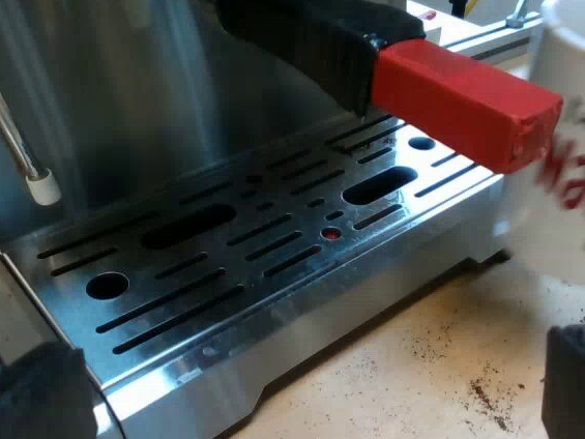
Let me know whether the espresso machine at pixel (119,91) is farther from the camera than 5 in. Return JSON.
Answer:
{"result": true}
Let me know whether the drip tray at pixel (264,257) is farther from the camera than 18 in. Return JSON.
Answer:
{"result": false}
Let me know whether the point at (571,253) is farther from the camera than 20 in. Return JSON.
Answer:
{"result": false}
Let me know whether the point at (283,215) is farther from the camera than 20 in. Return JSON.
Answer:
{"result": false}
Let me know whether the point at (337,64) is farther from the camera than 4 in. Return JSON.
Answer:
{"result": true}
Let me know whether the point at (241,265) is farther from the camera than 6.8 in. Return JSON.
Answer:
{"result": true}
